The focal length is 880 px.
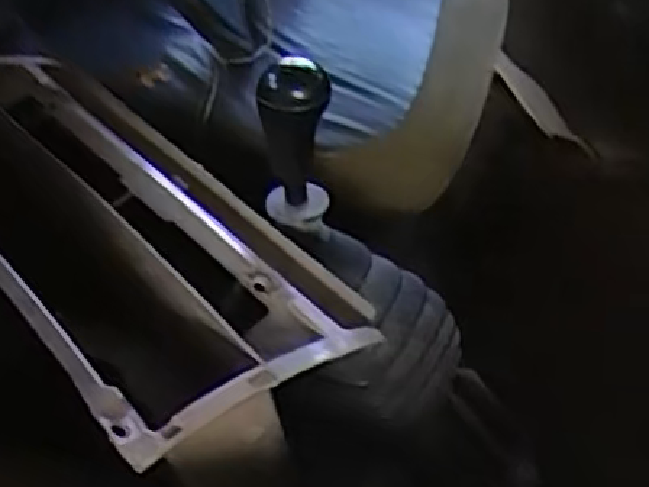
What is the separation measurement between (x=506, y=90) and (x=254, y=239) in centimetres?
64.4

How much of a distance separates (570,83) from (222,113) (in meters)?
0.56

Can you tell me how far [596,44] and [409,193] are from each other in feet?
1.11

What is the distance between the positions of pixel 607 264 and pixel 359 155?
0.70 m

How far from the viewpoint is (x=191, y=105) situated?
0.76 meters

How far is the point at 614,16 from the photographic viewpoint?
0.87 m

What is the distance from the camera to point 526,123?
3.902ft

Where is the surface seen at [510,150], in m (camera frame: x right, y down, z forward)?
(0.255, -0.128, 1.232)

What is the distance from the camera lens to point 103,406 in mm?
464

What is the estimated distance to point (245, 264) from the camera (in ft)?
1.85

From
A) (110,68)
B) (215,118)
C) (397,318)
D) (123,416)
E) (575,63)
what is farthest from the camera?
(575,63)

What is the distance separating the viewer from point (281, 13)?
2.681 feet

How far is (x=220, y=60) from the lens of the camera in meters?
0.76

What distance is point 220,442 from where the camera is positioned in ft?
1.64

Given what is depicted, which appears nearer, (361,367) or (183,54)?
(361,367)

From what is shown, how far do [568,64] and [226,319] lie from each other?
2.419 ft

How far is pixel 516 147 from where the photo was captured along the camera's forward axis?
122.1 cm

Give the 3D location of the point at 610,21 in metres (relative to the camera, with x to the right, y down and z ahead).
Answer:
(0.281, -0.219, 0.891)

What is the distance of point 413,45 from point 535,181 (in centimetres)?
50.5

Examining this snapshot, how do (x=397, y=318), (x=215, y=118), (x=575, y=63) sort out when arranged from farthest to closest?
(x=575, y=63)
(x=215, y=118)
(x=397, y=318)

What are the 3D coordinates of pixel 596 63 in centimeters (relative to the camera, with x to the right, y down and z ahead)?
(30.4, -20.2, 101.2)

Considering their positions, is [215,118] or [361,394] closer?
[361,394]

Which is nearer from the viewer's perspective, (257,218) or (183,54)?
(257,218)
